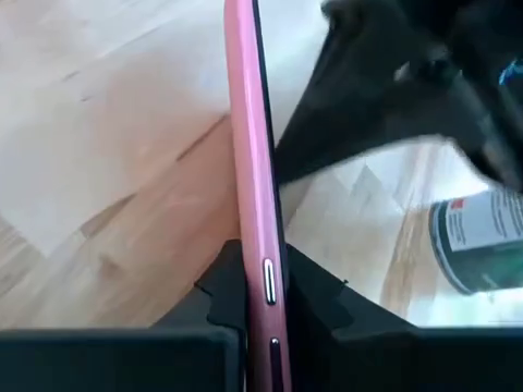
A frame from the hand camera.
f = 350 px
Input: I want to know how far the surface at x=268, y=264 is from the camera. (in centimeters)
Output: 7.5 cm.
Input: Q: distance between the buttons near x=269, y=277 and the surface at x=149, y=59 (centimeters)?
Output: 8.7 cm.
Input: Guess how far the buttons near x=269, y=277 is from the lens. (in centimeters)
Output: 7.5 cm.
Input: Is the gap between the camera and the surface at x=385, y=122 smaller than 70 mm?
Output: No.
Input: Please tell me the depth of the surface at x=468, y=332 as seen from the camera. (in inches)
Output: 1.5 in.
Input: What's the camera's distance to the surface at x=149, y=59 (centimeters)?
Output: 11.8 cm.
